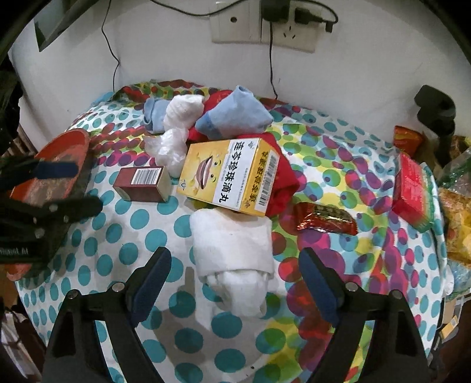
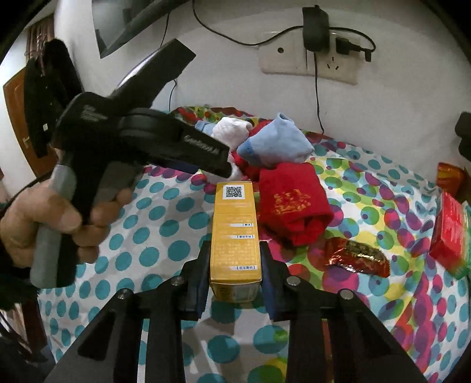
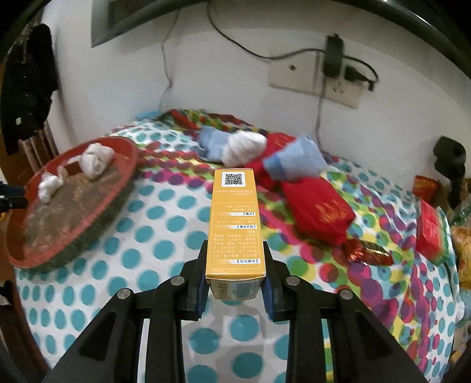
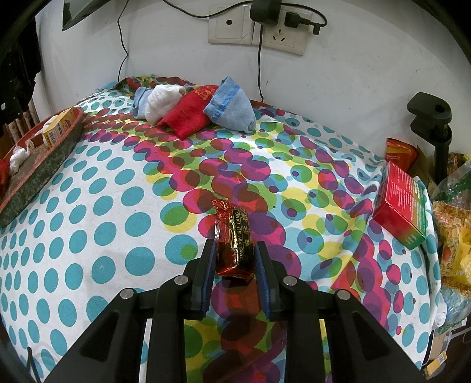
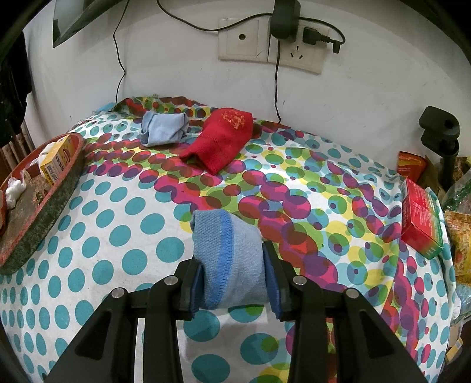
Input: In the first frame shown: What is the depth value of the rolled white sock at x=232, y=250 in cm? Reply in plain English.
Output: Somewhere near 11.4 cm.
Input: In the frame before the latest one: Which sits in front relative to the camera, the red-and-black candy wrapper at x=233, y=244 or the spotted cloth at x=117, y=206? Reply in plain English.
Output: The red-and-black candy wrapper is closest.
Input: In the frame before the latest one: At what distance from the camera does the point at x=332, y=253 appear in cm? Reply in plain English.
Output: Maybe 12.7 cm.
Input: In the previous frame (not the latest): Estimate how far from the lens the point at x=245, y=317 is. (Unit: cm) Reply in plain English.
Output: Roughly 9.8 cm from the viewpoint.
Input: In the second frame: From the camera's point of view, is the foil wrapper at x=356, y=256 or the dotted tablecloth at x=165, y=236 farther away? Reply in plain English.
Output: The dotted tablecloth sits farther back.
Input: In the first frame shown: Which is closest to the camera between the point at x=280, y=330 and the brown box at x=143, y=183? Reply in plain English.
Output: The point at x=280, y=330 is the nearer one.
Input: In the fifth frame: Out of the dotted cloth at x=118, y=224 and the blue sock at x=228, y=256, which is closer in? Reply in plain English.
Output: Going with the blue sock.
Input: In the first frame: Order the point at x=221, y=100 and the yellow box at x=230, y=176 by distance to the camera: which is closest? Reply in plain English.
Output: The yellow box at x=230, y=176 is closest.
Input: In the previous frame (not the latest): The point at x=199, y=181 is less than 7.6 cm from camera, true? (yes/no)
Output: No
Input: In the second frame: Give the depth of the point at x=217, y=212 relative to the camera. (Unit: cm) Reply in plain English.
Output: I'd estimate 12.1 cm.
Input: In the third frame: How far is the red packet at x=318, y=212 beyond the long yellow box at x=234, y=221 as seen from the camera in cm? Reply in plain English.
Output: The red packet at x=318, y=212 is farther by 6.1 cm.
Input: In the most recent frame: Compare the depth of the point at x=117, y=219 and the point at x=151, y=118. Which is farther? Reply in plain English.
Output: The point at x=151, y=118 is further away.
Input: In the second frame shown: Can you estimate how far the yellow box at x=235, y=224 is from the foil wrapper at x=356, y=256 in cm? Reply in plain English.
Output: Straight line: 10.5 cm.
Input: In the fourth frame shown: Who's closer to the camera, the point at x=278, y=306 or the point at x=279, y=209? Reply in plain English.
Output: That would be the point at x=278, y=306.
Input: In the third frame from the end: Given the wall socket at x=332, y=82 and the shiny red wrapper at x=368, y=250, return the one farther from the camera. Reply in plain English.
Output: It's the wall socket.
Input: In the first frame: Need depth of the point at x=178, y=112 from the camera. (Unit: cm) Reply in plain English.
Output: 20.2 cm from the camera.
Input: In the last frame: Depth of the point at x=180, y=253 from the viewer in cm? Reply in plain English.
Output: 14.0 cm, roughly.
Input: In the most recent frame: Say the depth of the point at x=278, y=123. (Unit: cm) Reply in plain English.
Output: Roughly 29.2 cm.
